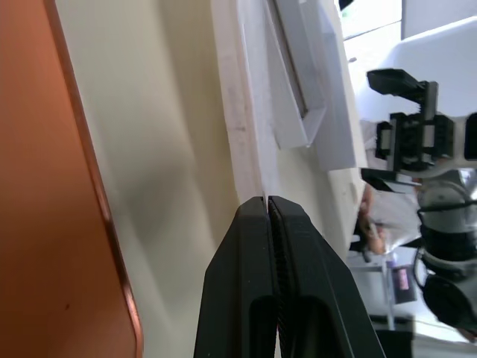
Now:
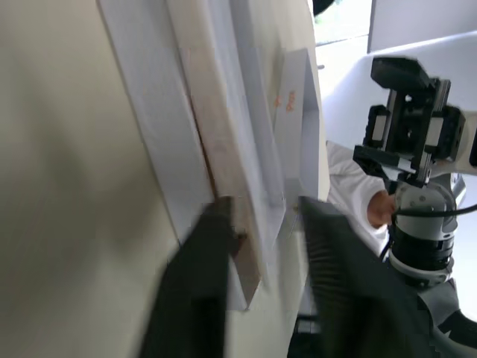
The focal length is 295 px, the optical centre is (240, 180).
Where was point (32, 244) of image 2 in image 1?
[157, 172]
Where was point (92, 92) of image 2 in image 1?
[178, 84]
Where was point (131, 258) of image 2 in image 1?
[207, 195]
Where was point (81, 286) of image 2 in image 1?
[181, 205]
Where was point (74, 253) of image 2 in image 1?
[177, 183]
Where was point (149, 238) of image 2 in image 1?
[217, 184]
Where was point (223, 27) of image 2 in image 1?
[259, 33]
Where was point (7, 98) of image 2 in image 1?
[140, 88]
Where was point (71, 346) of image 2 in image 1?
[179, 239]
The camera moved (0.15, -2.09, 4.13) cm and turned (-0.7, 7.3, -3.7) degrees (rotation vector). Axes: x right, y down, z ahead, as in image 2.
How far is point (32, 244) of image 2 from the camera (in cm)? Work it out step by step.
Same point in image 1: (157, 172)
Lens distortion: small
With the camera's turn undone = (157, 172) rotated by (0.7, -7.3, 3.7) degrees = (116, 161)
Shift in x = 116 − 32 = 84 px
Pixels from centre = 116 − 240 = -124 px
Depth = (focal length × move right − pixels from centre × move ahead) ÷ shift = (295 × 0.15 − (-124) × 4.13) ÷ 84 = (44.25 − (-512.12)) ÷ 84 = 556.37 ÷ 84 = 6.6 cm
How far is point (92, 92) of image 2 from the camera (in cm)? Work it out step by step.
Same point in image 1: (178, 84)
Lens distortion: small
With the camera's turn undone = (178, 84) rotated by (0.7, -7.3, 3.7) degrees = (144, 71)
Shift in x = 144 − 92 = 52 px
Pixels from centre = 144 − 240 = -96 px
Depth = (focal length × move right − pixels from centre × move ahead) ÷ shift = (295 × 0.15 − (-96) × 4.13) ÷ 52 = (44.25 − (-396.48)) ÷ 52 = 440.73 ÷ 52 = 8.5 cm
